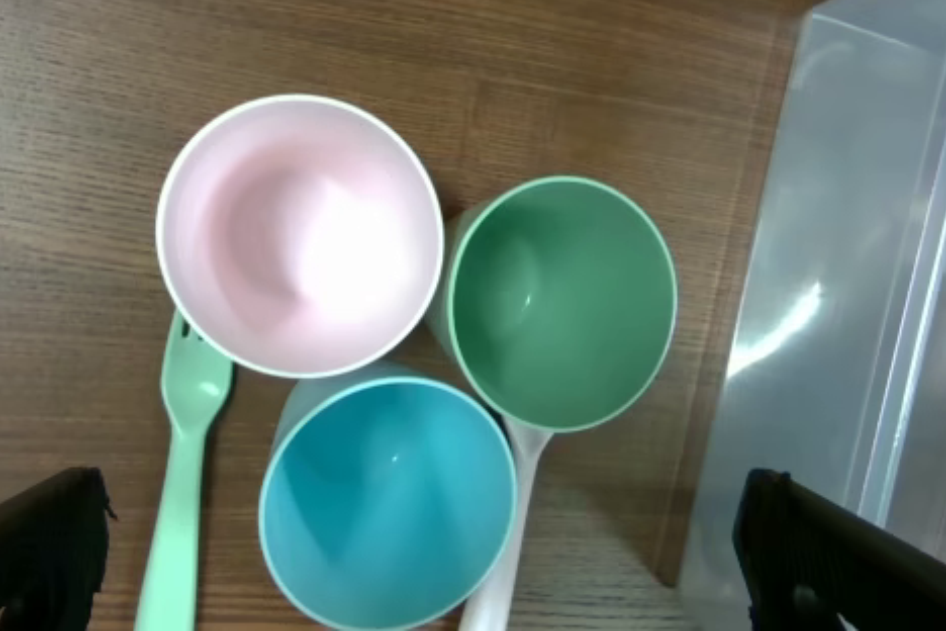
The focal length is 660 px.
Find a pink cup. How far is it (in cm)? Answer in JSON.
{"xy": [300, 215], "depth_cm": 25.4}
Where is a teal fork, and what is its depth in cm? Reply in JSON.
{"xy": [197, 367], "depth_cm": 24.6}
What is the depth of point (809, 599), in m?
0.08
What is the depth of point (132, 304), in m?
0.24
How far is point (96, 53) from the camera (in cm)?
23.5
